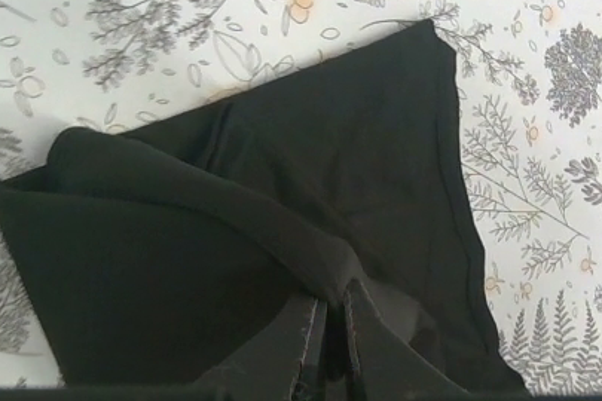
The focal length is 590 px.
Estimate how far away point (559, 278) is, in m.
0.390
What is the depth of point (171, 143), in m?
0.248
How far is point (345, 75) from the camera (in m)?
0.286
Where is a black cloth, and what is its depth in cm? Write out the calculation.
Location: (305, 178)
Opposite edges: (30, 298), (469, 207)
Span in the image = sqrt((469 - 30)^2 + (298 - 207)^2) = 448 px
Physical span: about 22.9 cm
Distance from the camera = focal length * physical span / span in the image = 590 * 22.9 / 448 = 30.2 cm
